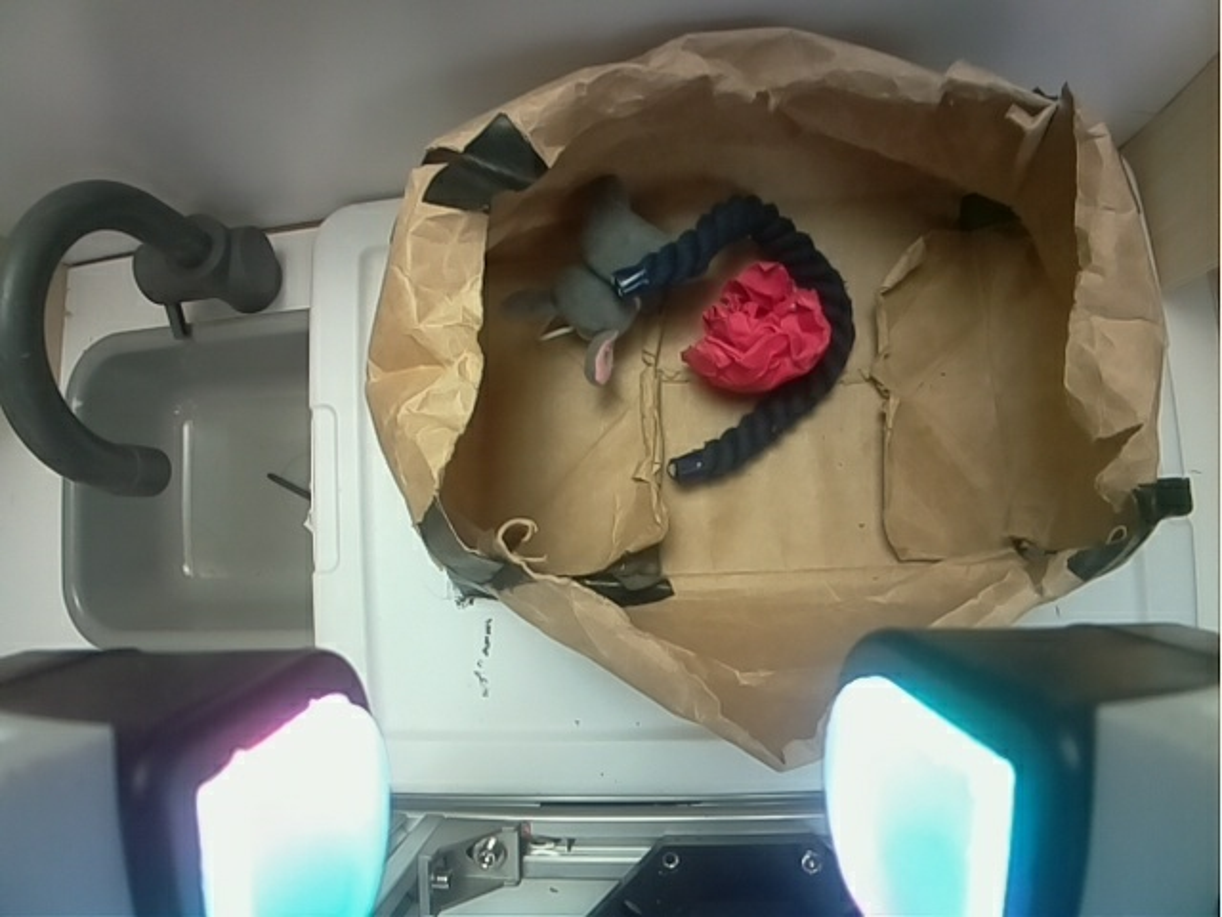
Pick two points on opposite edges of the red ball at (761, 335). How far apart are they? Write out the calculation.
True span ≈ 5.3 cm
Edges: (718, 388), (802, 286)
Span in pixels = sqrt((802 - 718)^2 + (388 - 286)^2) = 132 px
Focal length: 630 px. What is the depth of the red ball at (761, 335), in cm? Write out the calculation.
Distance = focal length * true span / span in pixels = 630 * 5.3 / 132 = 25.3 cm
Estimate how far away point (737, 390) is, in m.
0.292
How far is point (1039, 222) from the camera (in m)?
0.220
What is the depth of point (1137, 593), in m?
0.264
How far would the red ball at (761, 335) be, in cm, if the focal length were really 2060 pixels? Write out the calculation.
Distance = focal length * true span / span in pixels = 2060 * 5.3 / 132 = 82.7 cm
